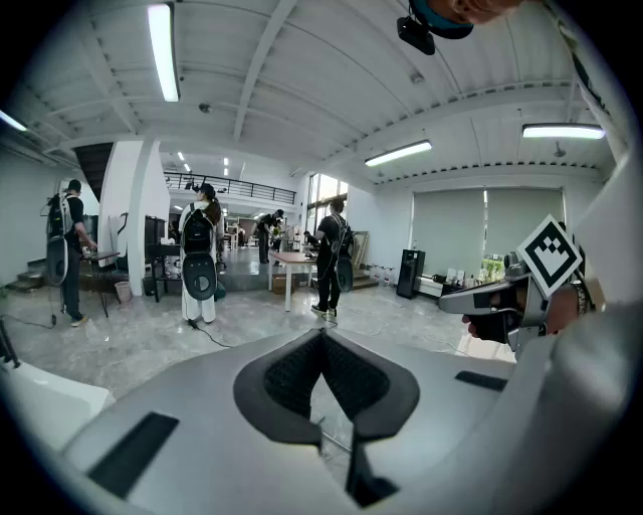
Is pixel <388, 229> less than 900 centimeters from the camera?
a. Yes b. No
a
